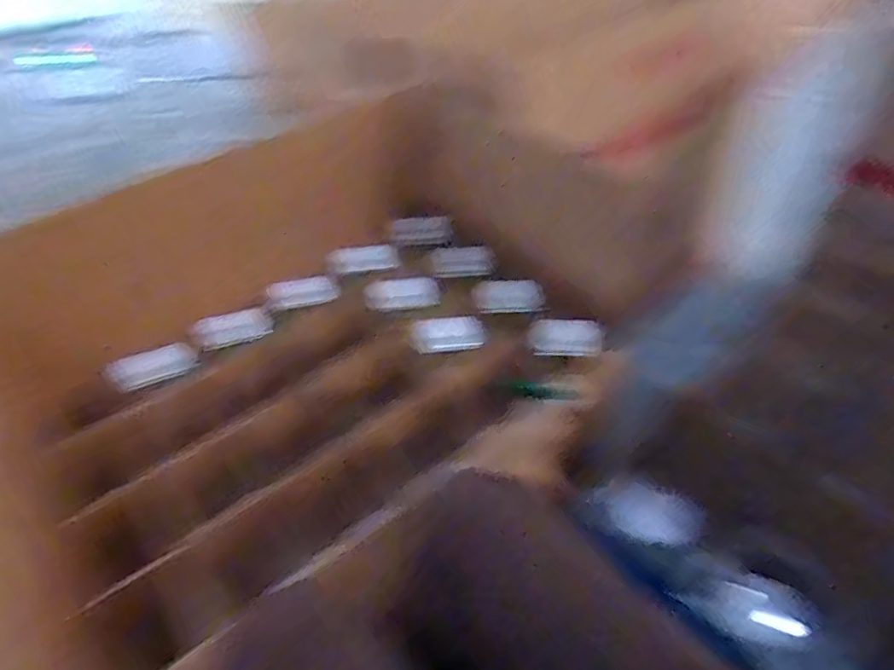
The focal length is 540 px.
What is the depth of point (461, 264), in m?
0.809
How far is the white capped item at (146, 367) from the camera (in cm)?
74.8
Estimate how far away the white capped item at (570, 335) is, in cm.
69.6
